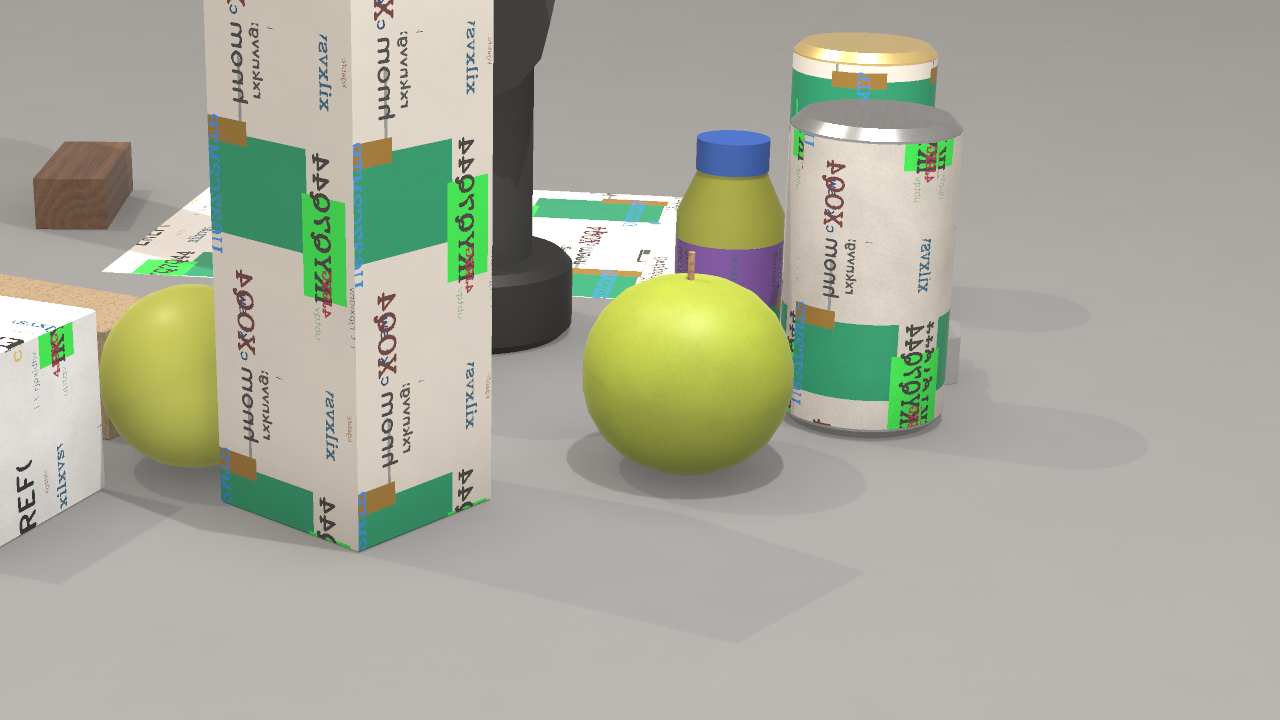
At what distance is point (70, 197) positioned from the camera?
109.9cm

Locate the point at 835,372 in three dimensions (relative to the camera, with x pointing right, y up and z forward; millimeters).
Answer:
(75, -5, 825)

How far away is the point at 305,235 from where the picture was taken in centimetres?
69.4

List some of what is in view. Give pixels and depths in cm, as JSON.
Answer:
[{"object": "block", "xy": [83, 185], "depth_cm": 109.8}]

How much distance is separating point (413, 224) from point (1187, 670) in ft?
0.921

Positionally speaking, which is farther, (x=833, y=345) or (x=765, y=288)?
(x=765, y=288)

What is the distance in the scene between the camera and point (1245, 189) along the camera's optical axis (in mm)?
1263

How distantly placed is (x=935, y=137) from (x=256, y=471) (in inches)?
10.94

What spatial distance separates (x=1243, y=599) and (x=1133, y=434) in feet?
0.517

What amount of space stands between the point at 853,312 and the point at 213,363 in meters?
0.240

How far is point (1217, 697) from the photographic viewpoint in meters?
0.629

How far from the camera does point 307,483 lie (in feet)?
2.367

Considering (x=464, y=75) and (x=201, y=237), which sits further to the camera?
(x=201, y=237)

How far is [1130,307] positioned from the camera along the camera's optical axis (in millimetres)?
1019

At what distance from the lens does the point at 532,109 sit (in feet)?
3.043

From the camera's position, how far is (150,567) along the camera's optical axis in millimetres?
698

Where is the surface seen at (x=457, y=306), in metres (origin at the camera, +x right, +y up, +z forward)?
(-0.062, 0.018, 0.726)

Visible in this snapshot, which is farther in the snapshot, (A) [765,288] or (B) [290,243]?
(A) [765,288]
